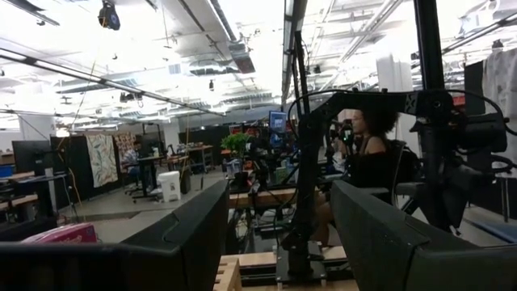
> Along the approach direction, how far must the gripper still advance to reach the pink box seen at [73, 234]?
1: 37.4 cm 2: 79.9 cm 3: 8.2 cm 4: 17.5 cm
4: 17.5 cm
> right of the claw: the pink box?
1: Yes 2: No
2: No
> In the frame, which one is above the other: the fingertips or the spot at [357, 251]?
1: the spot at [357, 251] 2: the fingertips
2: the fingertips
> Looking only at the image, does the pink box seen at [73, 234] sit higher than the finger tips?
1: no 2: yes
1: no
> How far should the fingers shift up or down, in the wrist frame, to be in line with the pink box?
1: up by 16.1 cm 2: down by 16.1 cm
2: down by 16.1 cm
